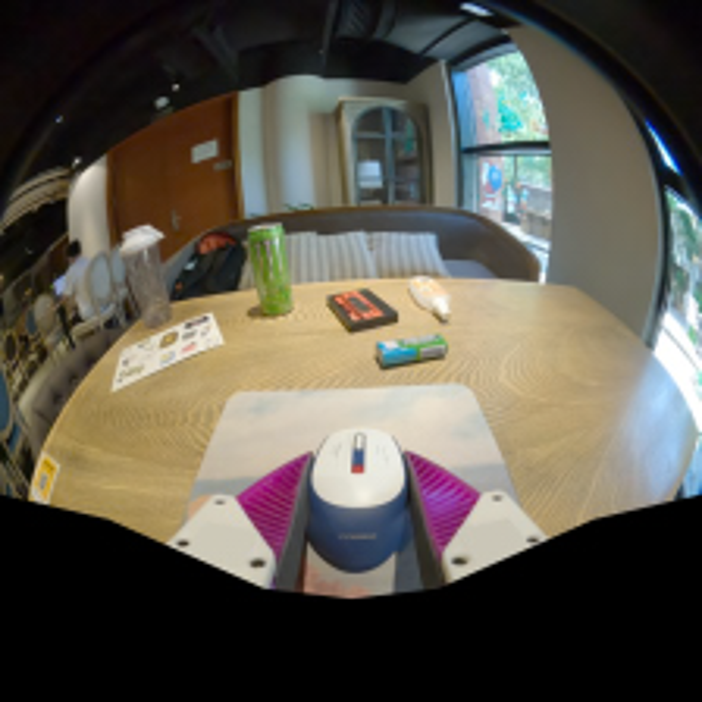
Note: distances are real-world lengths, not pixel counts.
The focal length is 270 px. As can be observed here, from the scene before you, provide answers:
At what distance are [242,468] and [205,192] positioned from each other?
3.23 metres

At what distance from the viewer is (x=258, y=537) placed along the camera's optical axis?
2.83 inches

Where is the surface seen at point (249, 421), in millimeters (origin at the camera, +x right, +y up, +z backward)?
(-101, -70, -253)

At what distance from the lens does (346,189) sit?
2.28 metres

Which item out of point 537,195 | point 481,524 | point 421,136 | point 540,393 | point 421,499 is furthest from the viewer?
point 421,136

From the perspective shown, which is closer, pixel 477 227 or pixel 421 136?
pixel 477 227

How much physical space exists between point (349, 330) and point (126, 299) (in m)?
3.58

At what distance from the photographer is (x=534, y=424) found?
0.22 metres

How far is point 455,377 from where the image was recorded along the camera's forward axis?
0.29 meters

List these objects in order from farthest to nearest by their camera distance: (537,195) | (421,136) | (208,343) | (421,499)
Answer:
(421,136), (537,195), (208,343), (421,499)

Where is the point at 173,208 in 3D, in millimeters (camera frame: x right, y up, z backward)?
(-2045, 1635, -2322)

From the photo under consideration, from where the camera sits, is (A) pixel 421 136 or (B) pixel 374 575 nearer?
(B) pixel 374 575

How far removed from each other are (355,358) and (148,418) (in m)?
0.27

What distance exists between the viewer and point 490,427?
0.23m

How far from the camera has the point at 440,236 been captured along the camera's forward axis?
4.421ft

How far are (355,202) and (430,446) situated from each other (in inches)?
98.34

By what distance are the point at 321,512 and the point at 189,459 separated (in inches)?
6.78

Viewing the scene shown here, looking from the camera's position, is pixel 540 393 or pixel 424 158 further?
pixel 424 158

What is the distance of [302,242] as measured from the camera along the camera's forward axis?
4.085ft

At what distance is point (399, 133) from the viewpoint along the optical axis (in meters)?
2.01

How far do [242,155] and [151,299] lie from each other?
2711 millimetres

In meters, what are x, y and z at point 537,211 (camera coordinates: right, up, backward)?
(1.166, 0.871, -1.244)

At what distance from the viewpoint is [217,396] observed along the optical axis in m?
0.29
